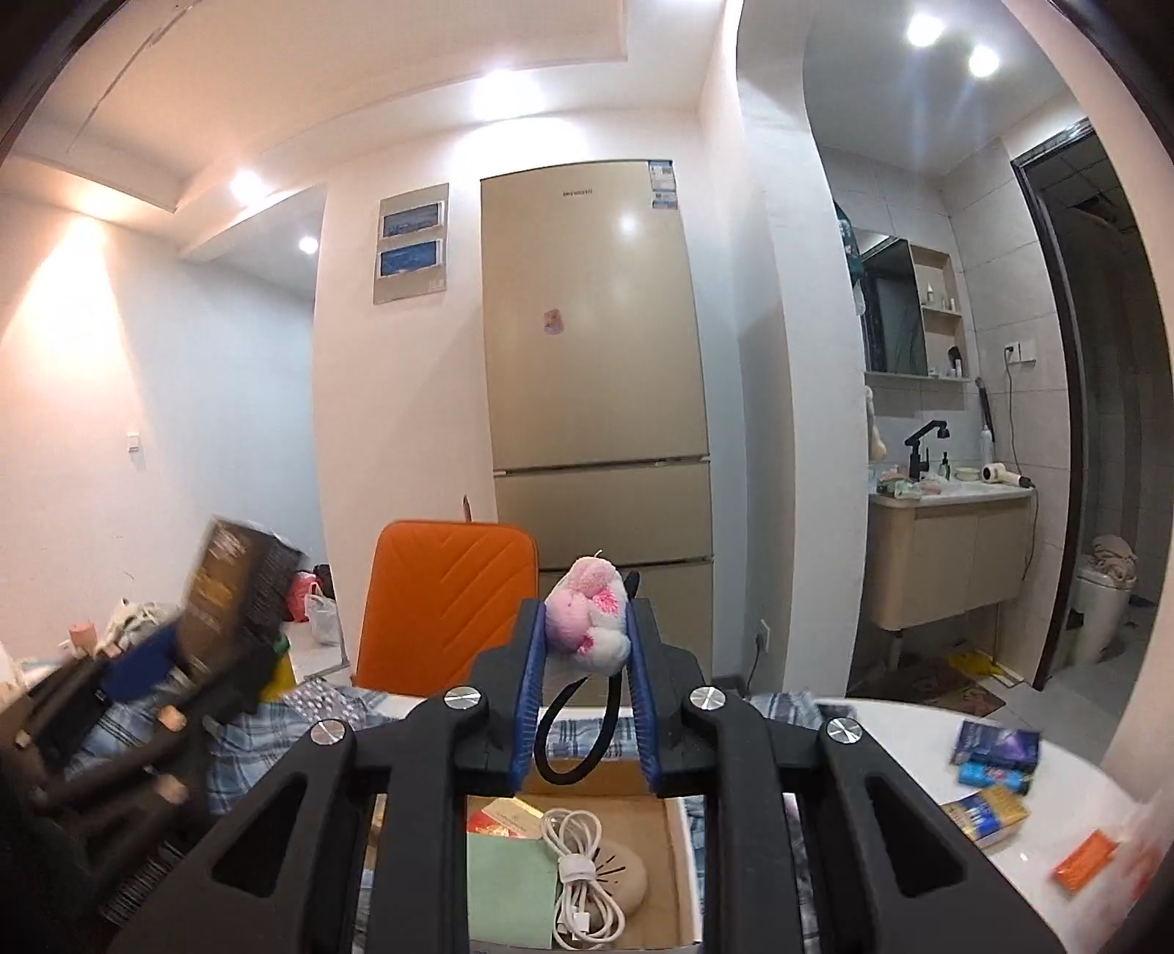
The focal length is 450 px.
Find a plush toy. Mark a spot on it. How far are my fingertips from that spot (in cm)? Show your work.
Where the fingertips would meet: pixel (590, 619), depth ≈ 12.9 cm
Plush toy: pixel (588, 601), depth ≈ 11.9 cm
Ahead = object depth - fingertip depth = 11.9 - 12.9 = -1.0 cm
Right of the fingertips ≈ -0.1 cm
Down from the fingertips ≈ -0.8 cm
Straight-line distance = √(ahead² + right² + down²) = √((-1.0)² + (-0.1)² + (-0.8)²) = 1.3 cm
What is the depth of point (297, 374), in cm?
280.9
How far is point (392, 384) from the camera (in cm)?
159.1
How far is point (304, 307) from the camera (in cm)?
279.5
